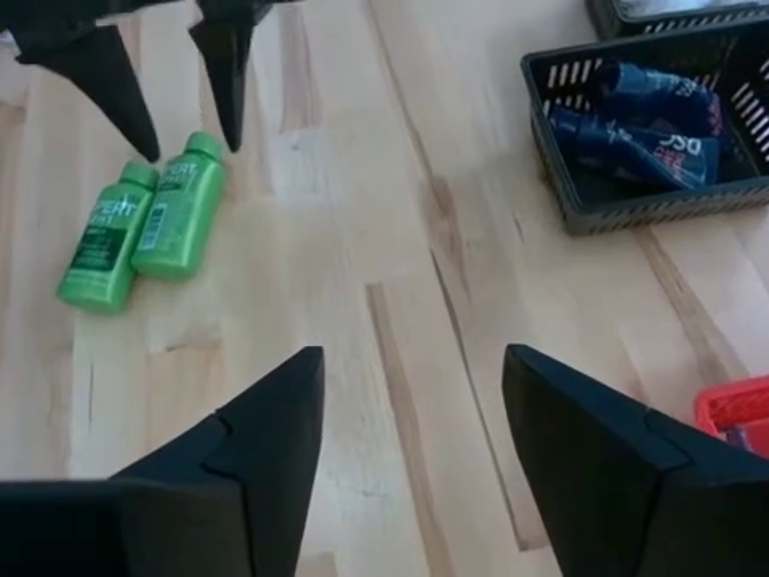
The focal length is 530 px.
Would the left arm have the shorter reach to the green tube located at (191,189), if arms stood at the photo's left and right edges?
A: yes
B: no
Answer: A
Would you need to add to the green tube's x-coordinate to reach the centre's x?
A: no
B: yes
Answer: B
